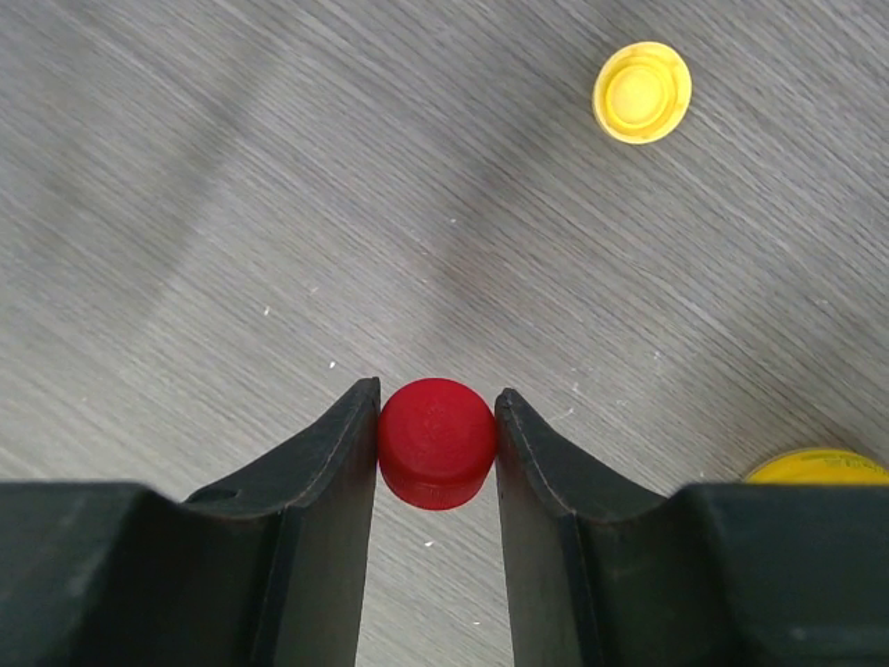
Which way does the yellow cap @ (643, 84) have to go in the picture to reach the red cap @ (436, 424)? Up or down? Answer: Down
Is the yellow cap @ (643, 84) thinner than 13 mm across? Yes or no? Answer: No
Versus the red cap @ (436, 424), is the yellow cap @ (643, 84) further right or further left in the image? Answer: Right
